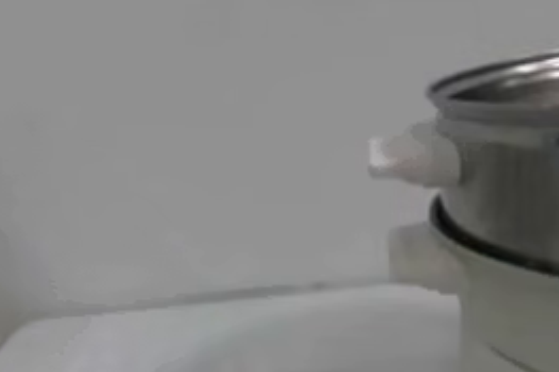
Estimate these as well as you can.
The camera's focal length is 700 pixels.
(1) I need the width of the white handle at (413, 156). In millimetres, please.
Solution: ~47 millimetres
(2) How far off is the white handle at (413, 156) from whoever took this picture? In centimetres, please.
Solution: ~35.5 centimetres
